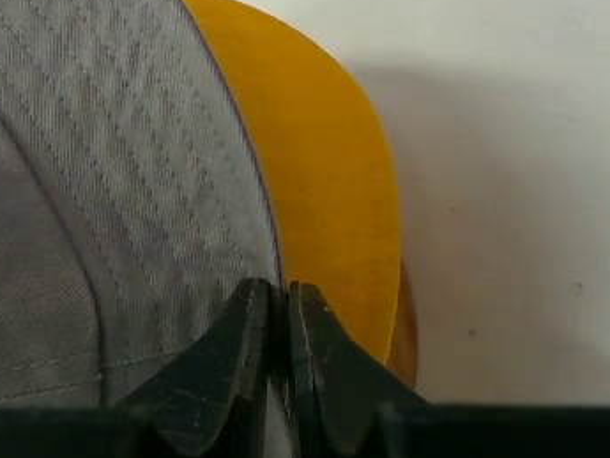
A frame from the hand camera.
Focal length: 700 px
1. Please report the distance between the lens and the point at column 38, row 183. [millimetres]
Roughly 155 mm.
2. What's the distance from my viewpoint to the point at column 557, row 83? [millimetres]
It's 236 mm away.
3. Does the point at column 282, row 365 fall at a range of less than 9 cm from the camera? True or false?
False.
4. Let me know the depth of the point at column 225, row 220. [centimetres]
Its depth is about 15.0 cm.
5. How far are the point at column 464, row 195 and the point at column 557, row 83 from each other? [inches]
Just about 2.0 in.
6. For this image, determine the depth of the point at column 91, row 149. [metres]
0.155 m from the camera.
